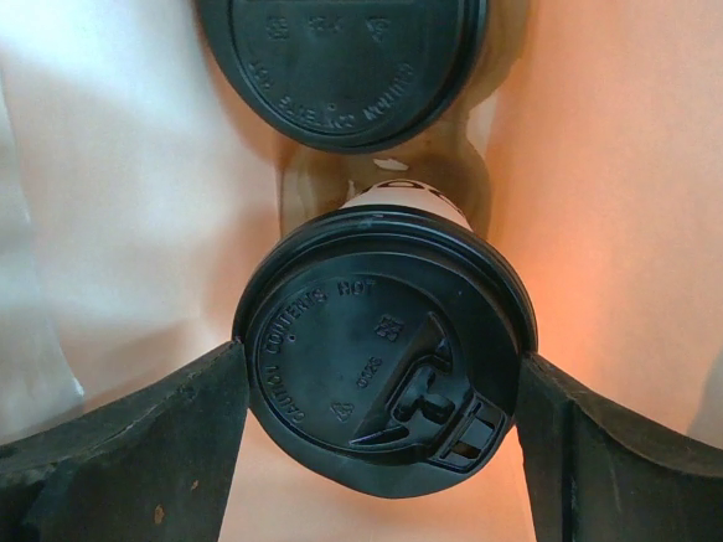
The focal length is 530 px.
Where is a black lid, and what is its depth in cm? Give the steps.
Position in the image: (386, 319)
Opposite edges: (330, 478), (434, 216)
Apparent size = √((434 − 330)² + (478 − 216)²) = 282 px
Physical size ≈ 7.7 cm
Distance from the camera = focal length × physical size ÷ apparent size = 530 × 7.7 ÷ 282 = 14.5 cm
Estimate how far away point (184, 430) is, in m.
0.104
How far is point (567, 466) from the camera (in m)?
0.097
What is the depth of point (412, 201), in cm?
16.3
